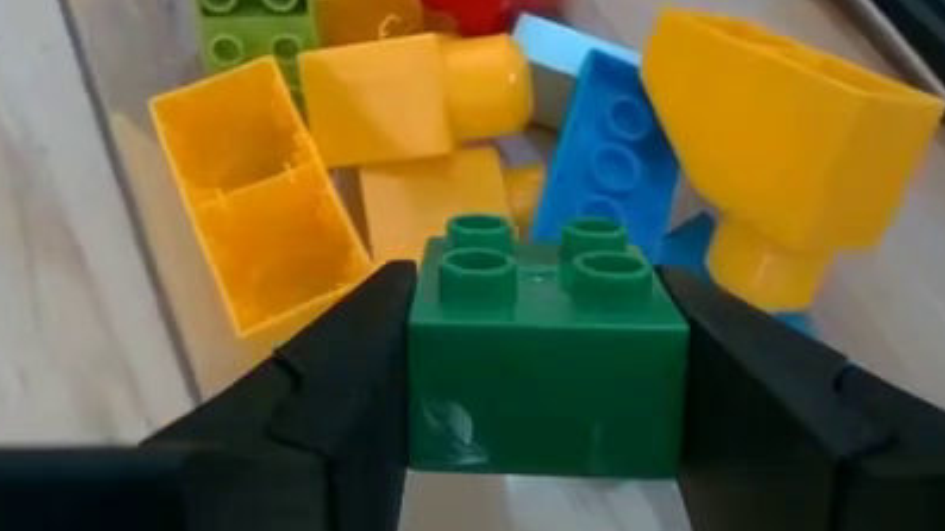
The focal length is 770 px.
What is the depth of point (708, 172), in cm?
18.9
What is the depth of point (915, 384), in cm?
22.6
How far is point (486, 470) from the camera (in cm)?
8.8
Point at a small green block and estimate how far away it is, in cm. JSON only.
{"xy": [548, 336], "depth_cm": 8.5}
